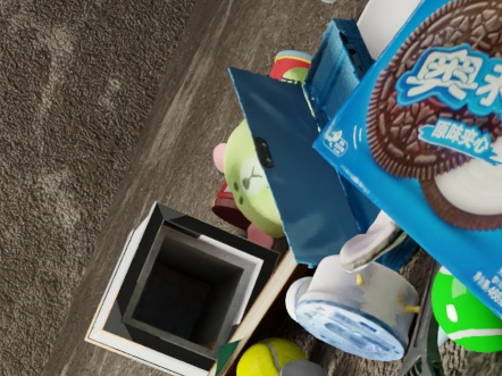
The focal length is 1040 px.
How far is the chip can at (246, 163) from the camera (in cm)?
126.5
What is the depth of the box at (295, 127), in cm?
88.4
